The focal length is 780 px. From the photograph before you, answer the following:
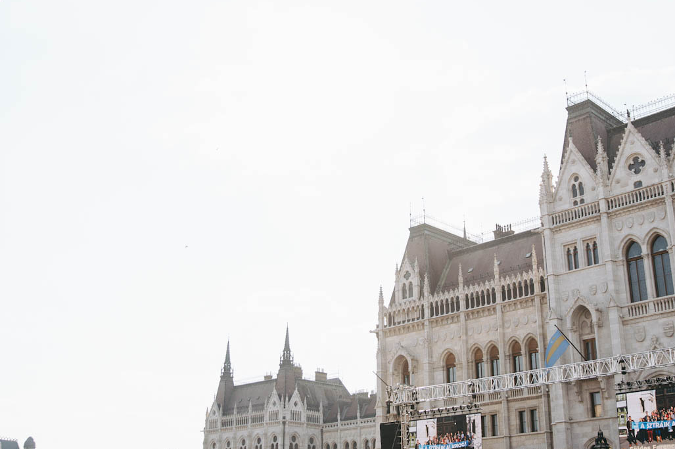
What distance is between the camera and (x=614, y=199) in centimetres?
3825

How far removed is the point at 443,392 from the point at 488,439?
3.42 metres

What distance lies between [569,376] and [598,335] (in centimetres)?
334

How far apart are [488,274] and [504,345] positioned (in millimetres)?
5563

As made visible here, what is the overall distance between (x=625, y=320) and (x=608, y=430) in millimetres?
5119

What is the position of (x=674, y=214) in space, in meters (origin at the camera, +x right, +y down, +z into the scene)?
(15.51, -0.47, 35.43)

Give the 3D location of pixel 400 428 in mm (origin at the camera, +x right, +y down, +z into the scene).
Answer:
(3163, 10206, 38789)

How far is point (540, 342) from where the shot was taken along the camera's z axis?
4069 cm

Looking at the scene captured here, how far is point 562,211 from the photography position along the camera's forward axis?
132 feet

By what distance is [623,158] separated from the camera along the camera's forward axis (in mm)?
38896

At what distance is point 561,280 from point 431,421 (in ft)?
32.9

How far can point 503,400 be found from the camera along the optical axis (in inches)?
1616

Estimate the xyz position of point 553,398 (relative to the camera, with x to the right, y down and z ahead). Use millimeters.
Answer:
(10355, 8369, 37199)

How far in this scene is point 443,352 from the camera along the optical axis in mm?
45707

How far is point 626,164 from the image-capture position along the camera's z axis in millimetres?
38774

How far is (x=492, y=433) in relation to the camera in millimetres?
41834

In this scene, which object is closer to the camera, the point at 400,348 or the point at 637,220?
the point at 637,220

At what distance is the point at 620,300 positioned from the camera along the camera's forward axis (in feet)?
120

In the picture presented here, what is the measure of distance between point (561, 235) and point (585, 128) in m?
6.65

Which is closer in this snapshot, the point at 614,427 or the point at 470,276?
the point at 614,427
